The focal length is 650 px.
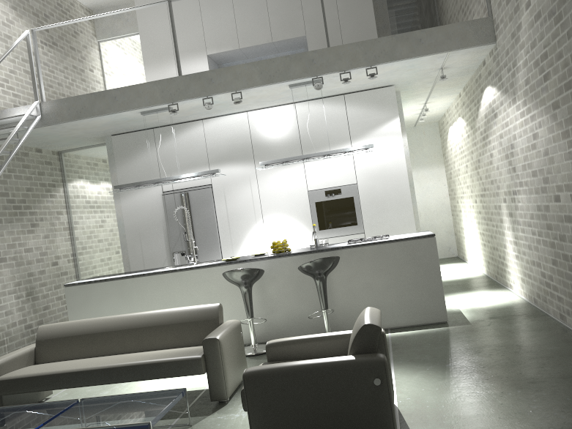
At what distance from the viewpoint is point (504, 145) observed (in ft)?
25.6

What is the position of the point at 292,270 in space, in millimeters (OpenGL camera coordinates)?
(73, -634, -7359)

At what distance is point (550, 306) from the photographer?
6730mm

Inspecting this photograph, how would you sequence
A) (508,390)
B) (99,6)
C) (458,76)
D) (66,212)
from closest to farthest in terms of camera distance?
(508,390), (458,76), (66,212), (99,6)

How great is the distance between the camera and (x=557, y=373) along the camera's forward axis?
4721 millimetres

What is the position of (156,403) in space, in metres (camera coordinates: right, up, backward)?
(-0.88, -1.29, -4.39)

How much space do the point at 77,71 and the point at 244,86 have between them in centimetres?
511

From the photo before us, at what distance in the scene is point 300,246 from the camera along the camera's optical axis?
9260 millimetres

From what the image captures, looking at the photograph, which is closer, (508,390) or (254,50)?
(508,390)

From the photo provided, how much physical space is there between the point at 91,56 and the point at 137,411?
959 cm

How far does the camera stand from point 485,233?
10.2m

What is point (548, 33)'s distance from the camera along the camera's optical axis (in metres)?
5.40

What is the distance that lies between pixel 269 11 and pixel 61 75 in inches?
148

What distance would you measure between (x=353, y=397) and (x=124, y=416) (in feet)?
5.04

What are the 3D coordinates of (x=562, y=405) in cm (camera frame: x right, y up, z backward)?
(169, -117, -405)

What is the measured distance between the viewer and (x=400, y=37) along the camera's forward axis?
7554 mm

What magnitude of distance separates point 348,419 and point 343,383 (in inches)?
8.0

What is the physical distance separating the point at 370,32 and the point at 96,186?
5.30m

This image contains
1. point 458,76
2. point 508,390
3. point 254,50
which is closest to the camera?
point 508,390

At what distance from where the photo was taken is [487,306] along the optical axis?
7820 mm

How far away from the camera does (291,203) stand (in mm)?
9271

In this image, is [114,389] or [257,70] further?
[257,70]

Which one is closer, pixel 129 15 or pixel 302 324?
pixel 302 324
